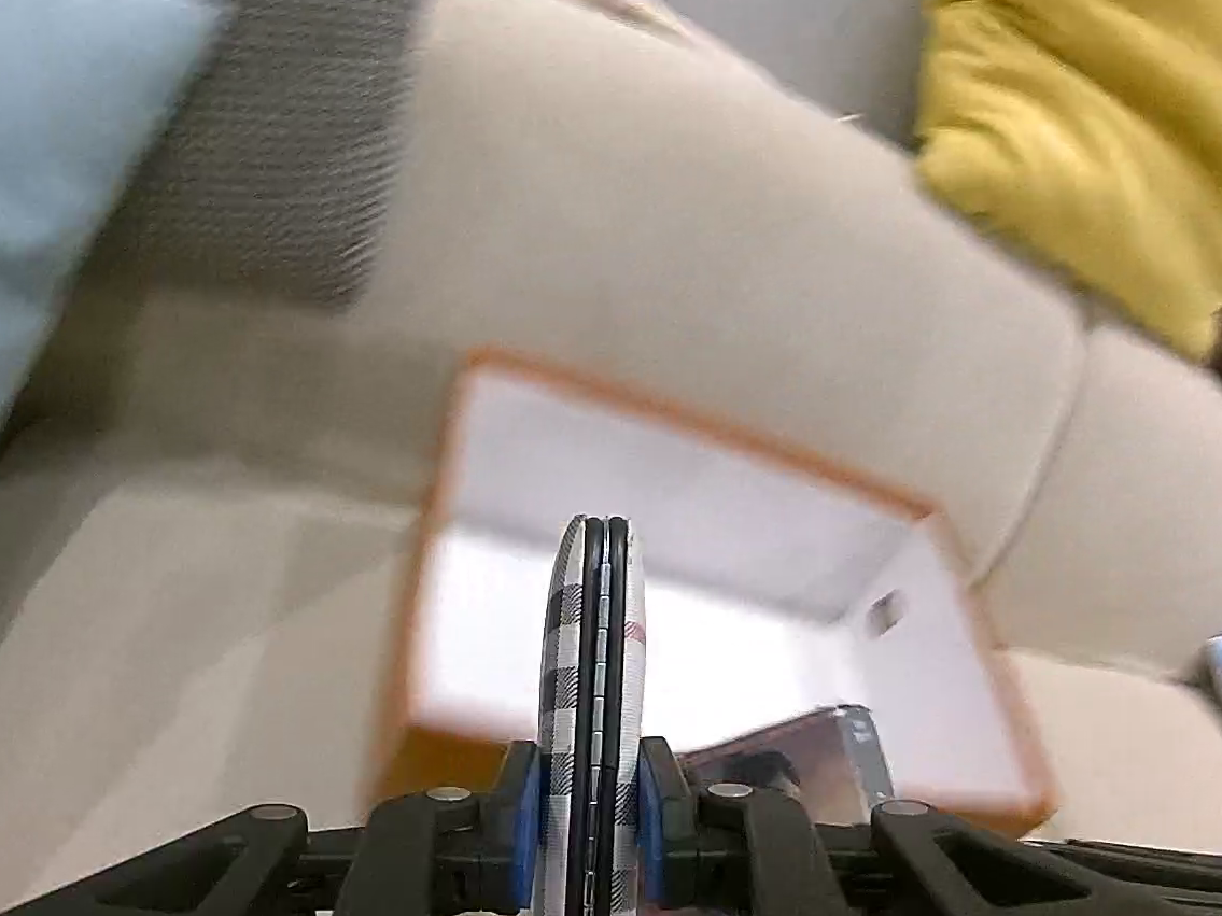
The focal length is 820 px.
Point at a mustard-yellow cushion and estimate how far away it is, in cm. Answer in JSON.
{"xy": [1122, 86], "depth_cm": 41.4}
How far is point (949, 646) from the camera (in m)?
0.409
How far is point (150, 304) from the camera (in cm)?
38.3
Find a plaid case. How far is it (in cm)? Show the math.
Position in the image: (591, 710)
Edges: (537, 747), (638, 750)
Apparent size = √((638 - 537)² + (750 - 747)²) = 101 px
Actual size ≈ 1.6 cm
Depth = focal length × actual size / apparent size = 820 × 1.6 / 101 = 13.0 cm
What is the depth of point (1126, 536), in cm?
57.6
